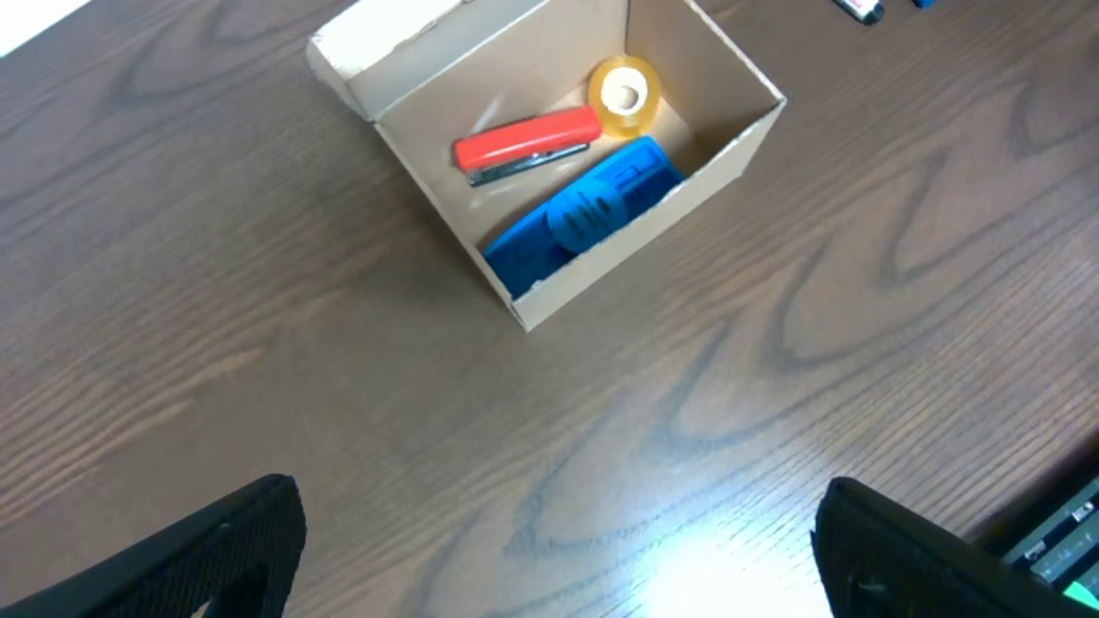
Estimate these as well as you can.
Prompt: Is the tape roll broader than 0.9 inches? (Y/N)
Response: Y

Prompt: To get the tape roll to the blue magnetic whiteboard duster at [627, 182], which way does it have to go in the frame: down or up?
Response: down

